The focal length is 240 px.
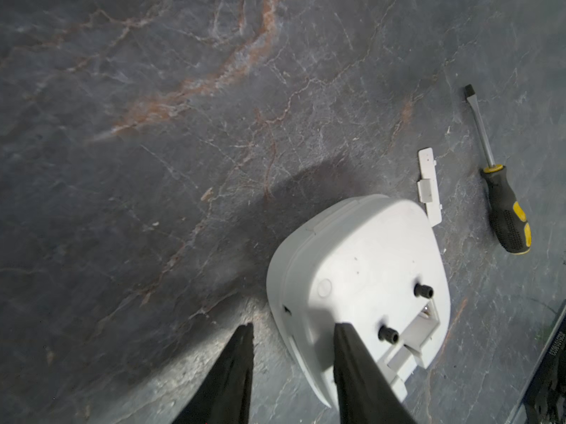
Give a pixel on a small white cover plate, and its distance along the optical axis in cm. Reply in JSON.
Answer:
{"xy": [428, 183], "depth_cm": 17.5}

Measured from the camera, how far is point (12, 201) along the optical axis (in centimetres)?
8.3

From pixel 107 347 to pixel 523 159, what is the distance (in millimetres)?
398

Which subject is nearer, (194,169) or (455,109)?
(194,169)

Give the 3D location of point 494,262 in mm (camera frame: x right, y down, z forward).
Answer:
(215, 48, 238)

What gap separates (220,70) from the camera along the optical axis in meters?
0.112

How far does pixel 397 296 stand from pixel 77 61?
17.0cm

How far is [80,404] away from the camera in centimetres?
9.4

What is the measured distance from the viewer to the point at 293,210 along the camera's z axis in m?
0.131

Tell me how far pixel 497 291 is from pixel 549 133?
0.716 feet

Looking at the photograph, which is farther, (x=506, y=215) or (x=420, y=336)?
(x=506, y=215)

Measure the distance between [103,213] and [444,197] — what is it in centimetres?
22.9

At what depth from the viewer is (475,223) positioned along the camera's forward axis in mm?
219

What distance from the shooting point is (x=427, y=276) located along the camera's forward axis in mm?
136

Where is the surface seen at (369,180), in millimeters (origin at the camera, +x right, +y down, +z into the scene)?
(58, -20, 156)

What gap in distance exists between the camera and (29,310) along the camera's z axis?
87 mm

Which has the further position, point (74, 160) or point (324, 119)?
point (324, 119)

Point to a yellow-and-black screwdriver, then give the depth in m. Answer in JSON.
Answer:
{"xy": [505, 216], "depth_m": 0.215}

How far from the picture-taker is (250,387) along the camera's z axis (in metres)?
0.100
